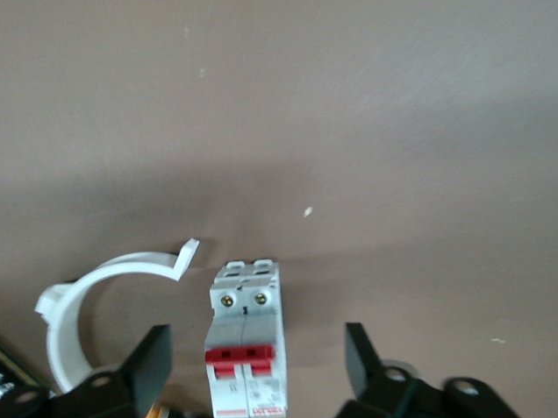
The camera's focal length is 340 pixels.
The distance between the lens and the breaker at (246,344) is 156 mm.
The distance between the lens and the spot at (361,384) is 120 mm.
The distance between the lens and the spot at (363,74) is 196 mm.
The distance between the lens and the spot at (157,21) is 192 mm.
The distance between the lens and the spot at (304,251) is 216 mm.
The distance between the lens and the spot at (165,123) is 202 mm.
